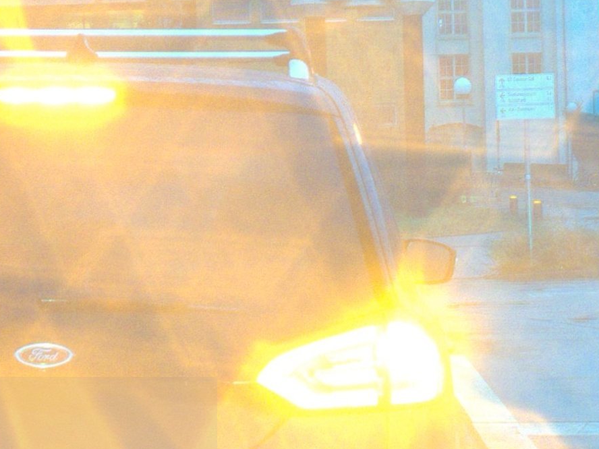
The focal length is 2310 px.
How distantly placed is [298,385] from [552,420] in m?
7.97

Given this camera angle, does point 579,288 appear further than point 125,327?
Yes

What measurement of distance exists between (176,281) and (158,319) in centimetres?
9

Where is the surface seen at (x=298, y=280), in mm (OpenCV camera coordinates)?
(-2, 115, 4753)

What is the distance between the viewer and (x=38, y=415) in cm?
474

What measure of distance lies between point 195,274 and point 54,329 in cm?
31

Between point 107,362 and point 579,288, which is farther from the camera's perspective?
point 579,288

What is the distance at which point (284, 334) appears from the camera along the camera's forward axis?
471 centimetres

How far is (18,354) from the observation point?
15.6ft

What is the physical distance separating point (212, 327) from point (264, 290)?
0.45 feet

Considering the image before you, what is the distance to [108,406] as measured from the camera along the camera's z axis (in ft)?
15.6

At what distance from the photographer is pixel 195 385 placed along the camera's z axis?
4.70m

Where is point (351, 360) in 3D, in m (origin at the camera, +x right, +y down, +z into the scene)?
(0.11, 0.28, 4.78)

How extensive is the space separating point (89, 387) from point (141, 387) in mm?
109

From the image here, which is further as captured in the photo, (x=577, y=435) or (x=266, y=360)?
(x=577, y=435)

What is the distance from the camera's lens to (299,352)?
15.6ft

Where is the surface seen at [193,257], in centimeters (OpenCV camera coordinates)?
(-22, 7, 477)

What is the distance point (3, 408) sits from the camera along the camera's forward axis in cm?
472

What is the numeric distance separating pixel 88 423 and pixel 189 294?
0.33 m

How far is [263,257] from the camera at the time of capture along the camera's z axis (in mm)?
4799

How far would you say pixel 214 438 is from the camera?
471cm
